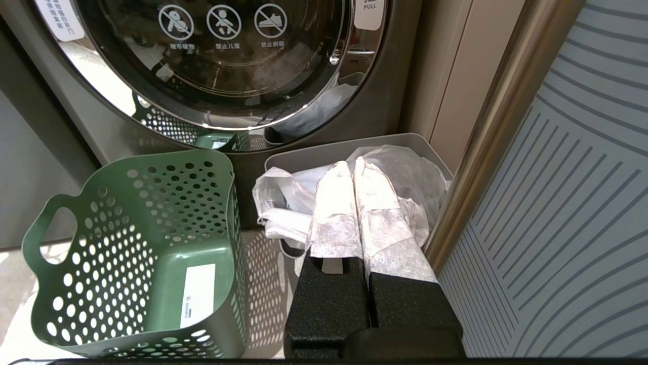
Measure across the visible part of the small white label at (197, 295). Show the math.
True size ≈ 7.3 cm
Opposite edges: (183, 294), (213, 297)
Size in the image = √((213 − 183)² + (297 − 294)²) = 30 px
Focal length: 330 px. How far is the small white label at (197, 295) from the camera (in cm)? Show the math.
Depth = focal length × true size ÷ size in the image = 330 × 7.3 ÷ 30 = 80.3 cm
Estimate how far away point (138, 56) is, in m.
0.540
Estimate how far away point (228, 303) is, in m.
0.519
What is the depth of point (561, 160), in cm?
25.9
